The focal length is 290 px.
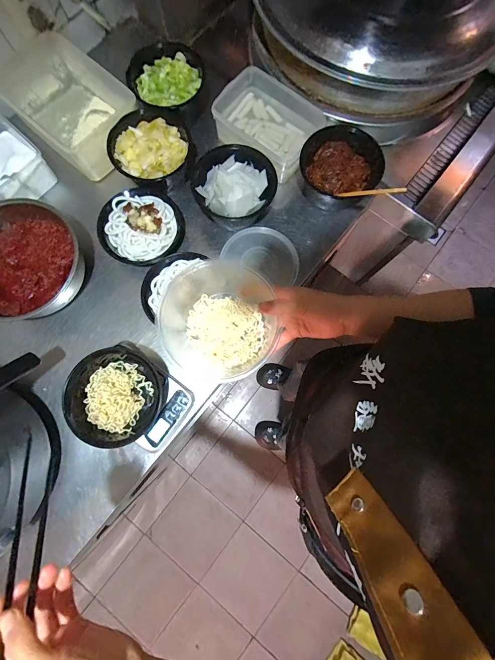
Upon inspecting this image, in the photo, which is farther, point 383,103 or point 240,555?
point 240,555

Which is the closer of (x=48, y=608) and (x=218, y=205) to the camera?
(x=48, y=608)

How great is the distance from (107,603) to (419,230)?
5.586ft

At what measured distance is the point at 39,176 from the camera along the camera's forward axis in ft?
2.143

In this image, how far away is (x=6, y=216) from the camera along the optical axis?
1.997 feet

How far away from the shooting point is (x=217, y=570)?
128.5 centimetres

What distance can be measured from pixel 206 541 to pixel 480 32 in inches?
74.67

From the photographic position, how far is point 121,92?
643mm

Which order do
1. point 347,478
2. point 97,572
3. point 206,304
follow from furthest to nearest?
point 97,572 → point 206,304 → point 347,478

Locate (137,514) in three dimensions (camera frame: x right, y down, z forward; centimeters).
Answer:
(-48.1, 80.6, 128.9)

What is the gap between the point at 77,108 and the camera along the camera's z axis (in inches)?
28.27

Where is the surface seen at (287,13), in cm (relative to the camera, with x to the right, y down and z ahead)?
(8.9, -70.0, 65.1)

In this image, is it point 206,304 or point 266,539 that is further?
point 266,539

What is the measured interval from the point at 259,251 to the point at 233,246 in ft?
0.199

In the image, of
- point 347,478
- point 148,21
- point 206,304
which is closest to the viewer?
point 347,478

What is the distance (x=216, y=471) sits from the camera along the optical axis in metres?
1.364

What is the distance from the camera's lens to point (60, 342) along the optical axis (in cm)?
61.7

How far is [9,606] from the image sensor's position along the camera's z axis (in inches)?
10.03

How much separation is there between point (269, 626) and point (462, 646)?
1.557m

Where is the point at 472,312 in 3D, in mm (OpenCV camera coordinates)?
(295, -23, 387)

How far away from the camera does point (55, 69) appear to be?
2.293ft

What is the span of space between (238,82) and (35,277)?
0.619m

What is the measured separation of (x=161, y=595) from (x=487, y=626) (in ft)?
4.978
